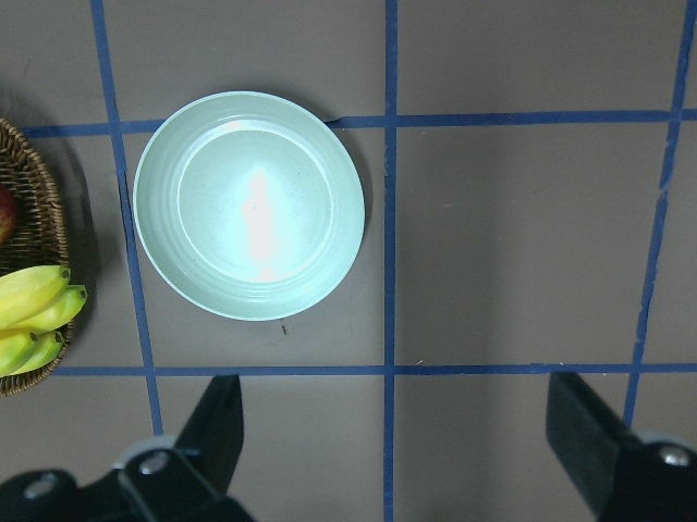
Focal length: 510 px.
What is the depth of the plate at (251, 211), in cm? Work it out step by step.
Actual size: about 19.5 cm
Edge pixels: (135, 220), (362, 191)
Size in the image = sqrt((362 - 135)^2 + (220 - 191)^2) = 229 px
Distance = focal length * actual size / size in the image = 510 * 19.5 / 229 = 43.4 cm
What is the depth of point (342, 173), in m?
0.429
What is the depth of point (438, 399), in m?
0.509
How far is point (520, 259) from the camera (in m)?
0.464
